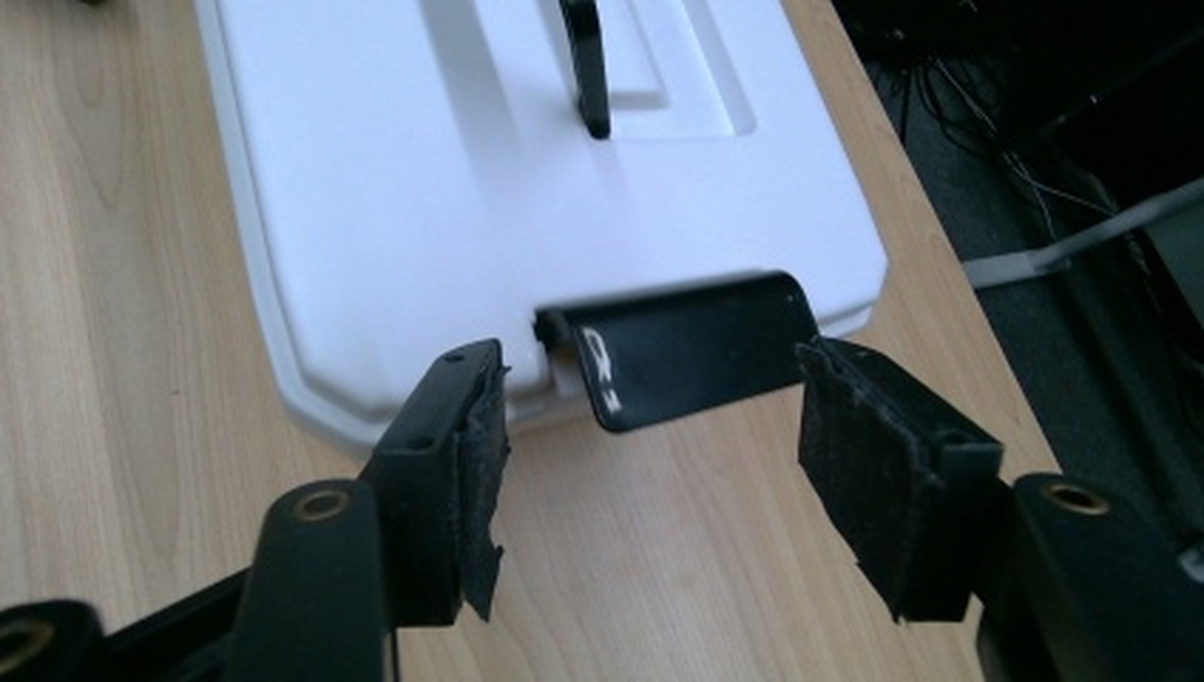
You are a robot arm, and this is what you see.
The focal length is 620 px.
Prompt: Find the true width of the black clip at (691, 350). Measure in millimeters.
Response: 29 mm

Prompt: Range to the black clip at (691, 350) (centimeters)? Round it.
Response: 14 cm

